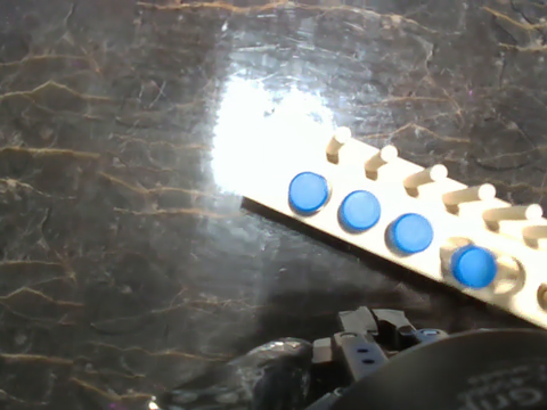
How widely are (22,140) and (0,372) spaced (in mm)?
165

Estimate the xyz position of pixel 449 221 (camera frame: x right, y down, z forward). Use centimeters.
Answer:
(9.8, 0.9, 28.5)

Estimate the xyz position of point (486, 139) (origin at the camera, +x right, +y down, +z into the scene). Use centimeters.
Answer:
(15.0, -4.6, 36.3)

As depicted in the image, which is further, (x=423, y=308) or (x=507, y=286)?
(x=423, y=308)

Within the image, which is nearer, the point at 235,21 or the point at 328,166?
the point at 328,166

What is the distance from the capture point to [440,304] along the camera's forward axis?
363 mm

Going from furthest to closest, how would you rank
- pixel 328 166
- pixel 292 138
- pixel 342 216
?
pixel 292 138, pixel 328 166, pixel 342 216

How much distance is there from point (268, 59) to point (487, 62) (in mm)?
155

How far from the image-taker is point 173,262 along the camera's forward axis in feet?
1.203

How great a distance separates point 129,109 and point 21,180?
0.299ft

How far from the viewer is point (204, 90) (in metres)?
0.368

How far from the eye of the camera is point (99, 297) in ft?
1.206

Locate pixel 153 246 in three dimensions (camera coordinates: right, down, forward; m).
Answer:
(-0.085, 0.029, 0.367)

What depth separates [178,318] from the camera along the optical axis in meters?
0.366

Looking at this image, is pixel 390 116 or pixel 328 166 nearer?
pixel 328 166

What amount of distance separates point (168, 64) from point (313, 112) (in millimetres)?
109

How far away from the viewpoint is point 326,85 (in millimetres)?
367

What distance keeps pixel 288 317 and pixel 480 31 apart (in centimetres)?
24.3

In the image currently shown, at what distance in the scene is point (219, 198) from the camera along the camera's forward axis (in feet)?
1.203

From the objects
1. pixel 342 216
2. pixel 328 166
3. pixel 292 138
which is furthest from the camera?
pixel 292 138

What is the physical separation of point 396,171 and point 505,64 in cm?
11.1

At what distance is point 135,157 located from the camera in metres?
0.368

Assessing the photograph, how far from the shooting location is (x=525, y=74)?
1.193 ft
